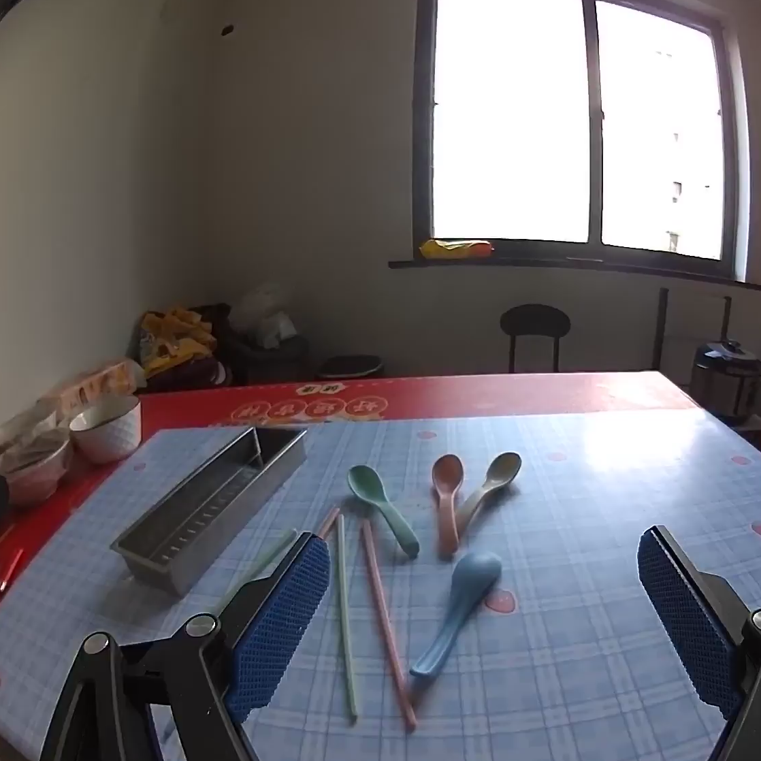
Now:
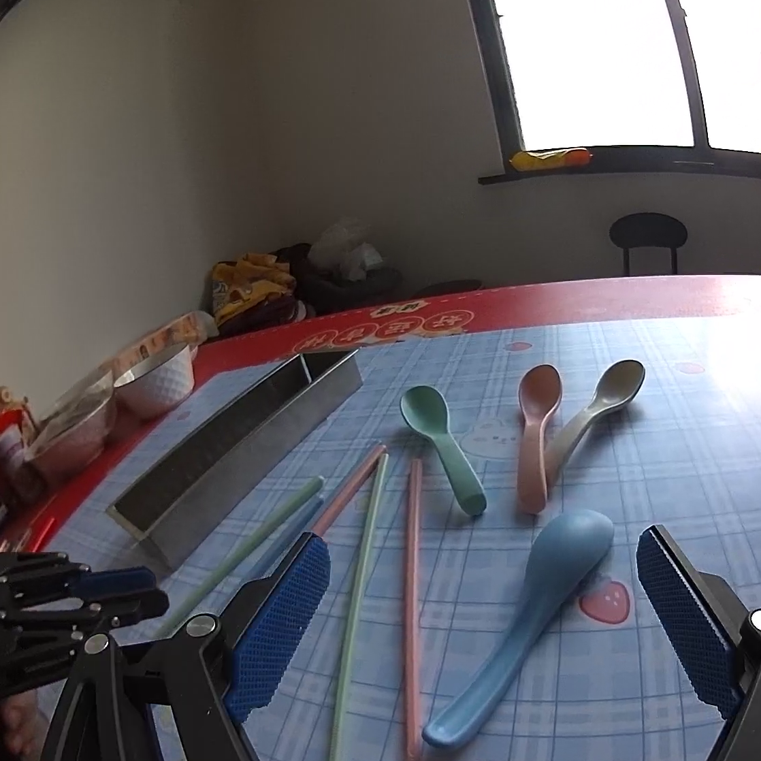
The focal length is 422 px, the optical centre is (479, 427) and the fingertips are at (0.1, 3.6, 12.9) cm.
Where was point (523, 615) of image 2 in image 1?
[454, 609]
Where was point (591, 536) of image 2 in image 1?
[489, 565]
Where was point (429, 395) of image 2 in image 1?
[367, 472]
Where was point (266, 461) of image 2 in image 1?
[244, 515]
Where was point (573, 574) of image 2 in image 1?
[480, 586]
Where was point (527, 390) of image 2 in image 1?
[438, 472]
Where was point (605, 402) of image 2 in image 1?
[493, 483]
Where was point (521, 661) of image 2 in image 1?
[456, 634]
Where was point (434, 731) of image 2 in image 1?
[416, 668]
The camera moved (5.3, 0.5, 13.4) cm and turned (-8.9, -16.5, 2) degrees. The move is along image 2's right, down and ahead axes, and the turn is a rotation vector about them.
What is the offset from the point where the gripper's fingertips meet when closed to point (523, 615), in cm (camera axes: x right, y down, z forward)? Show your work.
Same point in image 1: (454, 609)
Lens distortion: small
Without the rotation = (454, 609) rotated by (8.9, 16.5, -2) degrees = (581, 538)
Shift in y = 538 - 615 = -77 px
Pixels from centre = 538 - 427 = 111 px
Depth = (focal length * move down - pixels from centre * move ahead) / shift = (422 * 0.5 - 111 * 13.4) / (-77) = (211 - 1487.4) / (-77) = -1276.4 / (-77) = 16.6 cm
Right of the camera ~ 1.9 cm
Down from the camera ~ 8.0 cm
Offset = (right, down, depth) - fingertips = (1.9, 8.0, 16.6) - (0.1, 3.6, 12.9) = (1.8, 4.4, 3.7) cm
Between the fingers? no
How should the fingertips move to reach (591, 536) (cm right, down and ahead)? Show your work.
Same point in image 1: (489, 565)
Lens distortion: small
Without the rotation = (489, 565) rotated by (8.9, 16.5, -2) degrees = (616, 497)
Shift in y = 497 - 536 = -39 px
Pixels from centre = 497 - 427 = 70 px
Depth = (focal length * move down - pixels from centre * move ahead) / shift = (422 * 0.5 - 70 * 13.4) / (-39) = (211 - 938) / (-39) = -727 / (-39) = 18.6 cm
Right of the camera ~ 5.2 cm
Down from the camera ~ 5.0 cm
Offset = (right, down, depth) - fingertips = (5.2, 5.0, 18.6) - (0.1, 3.6, 12.9) = (5.1, 1.4, 5.7) cm
Between the fingers? no
